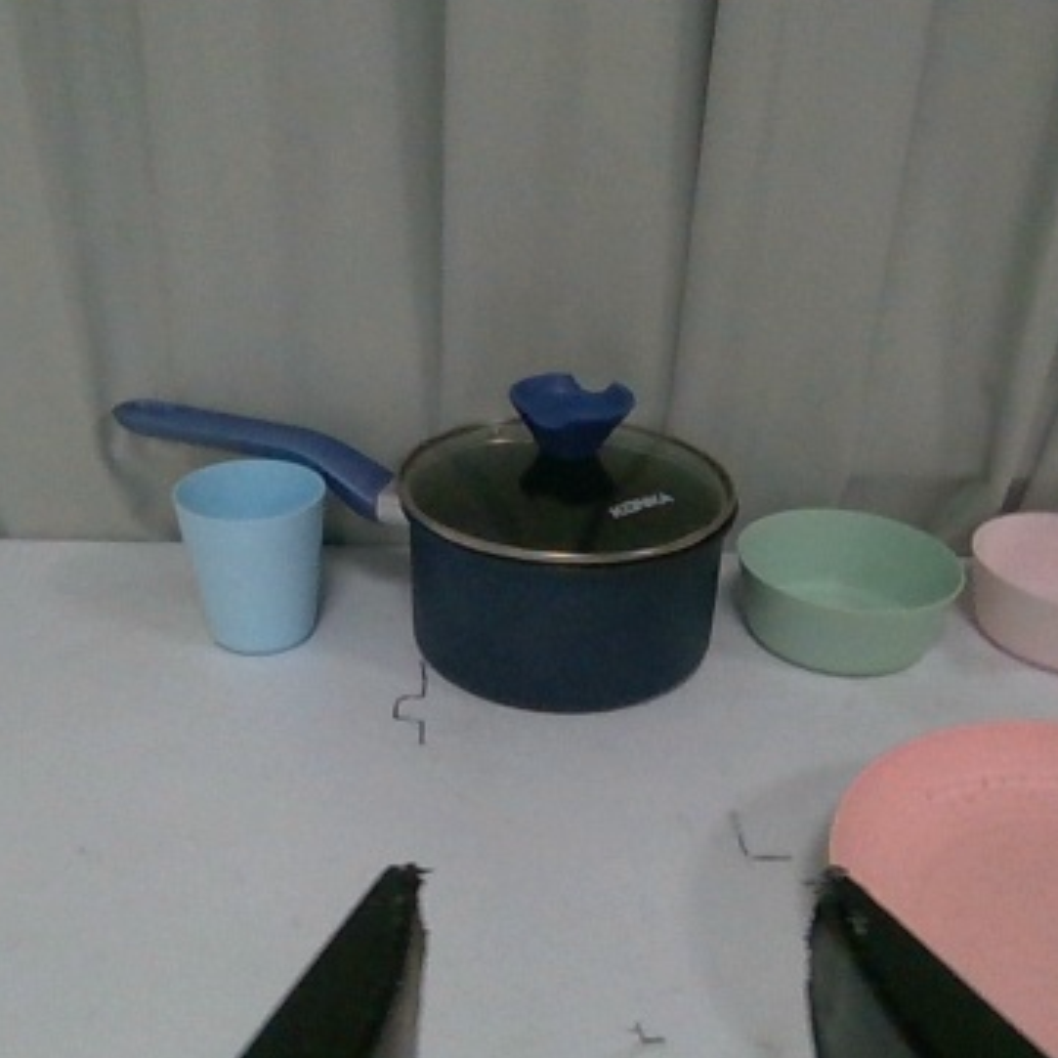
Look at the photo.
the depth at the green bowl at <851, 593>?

Looks like 67.3 centimeters.

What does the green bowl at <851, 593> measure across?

Looks like 11.2 centimeters.

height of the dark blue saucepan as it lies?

I'd say 13.7 centimeters.

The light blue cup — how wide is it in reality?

It measures about 6.4 centimeters.

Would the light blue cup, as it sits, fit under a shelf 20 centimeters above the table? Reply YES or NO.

YES.

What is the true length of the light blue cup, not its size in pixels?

It's about 10.1 centimeters long.

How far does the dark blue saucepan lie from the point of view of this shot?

51.8 centimeters, roughly.

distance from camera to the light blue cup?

It's roughly 56.5 centimeters from the lens.

